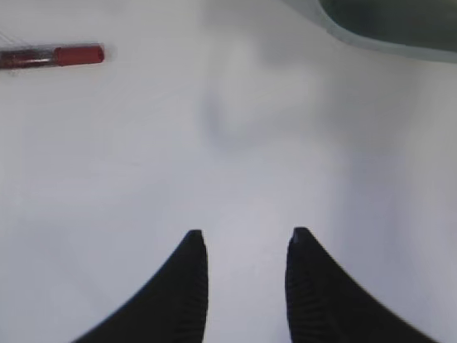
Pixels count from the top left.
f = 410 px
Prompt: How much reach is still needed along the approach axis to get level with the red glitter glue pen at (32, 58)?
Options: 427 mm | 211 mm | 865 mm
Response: 211 mm

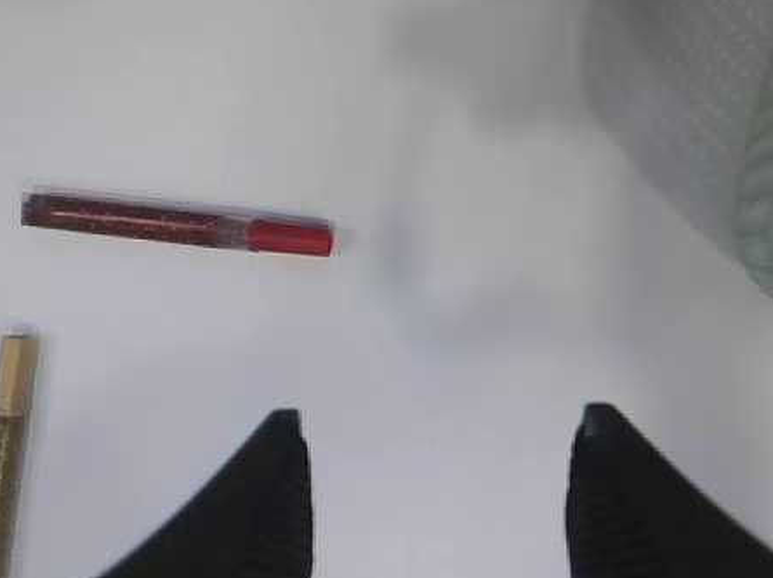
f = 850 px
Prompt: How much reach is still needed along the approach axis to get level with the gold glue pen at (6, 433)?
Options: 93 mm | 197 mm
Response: 197 mm

